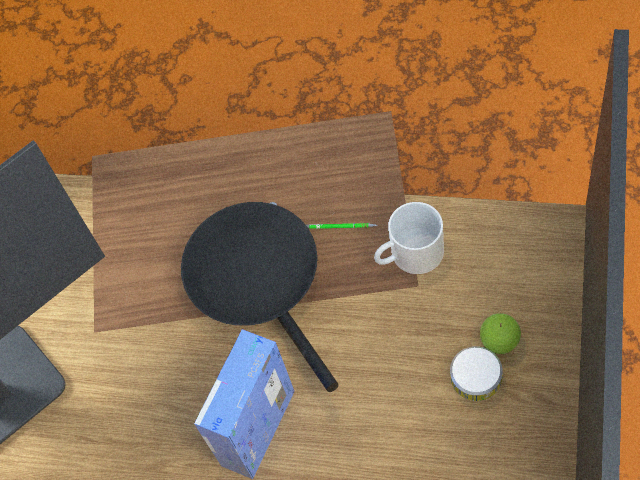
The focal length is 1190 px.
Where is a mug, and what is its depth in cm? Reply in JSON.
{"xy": [414, 234], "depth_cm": 209.9}
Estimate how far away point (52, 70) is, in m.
3.263
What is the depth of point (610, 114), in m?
1.634
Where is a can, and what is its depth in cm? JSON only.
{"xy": [476, 373], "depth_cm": 193.4}
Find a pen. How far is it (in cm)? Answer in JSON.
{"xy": [340, 225], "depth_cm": 212.0}
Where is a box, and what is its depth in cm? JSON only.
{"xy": [246, 404], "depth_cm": 177.1}
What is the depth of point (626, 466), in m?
2.580
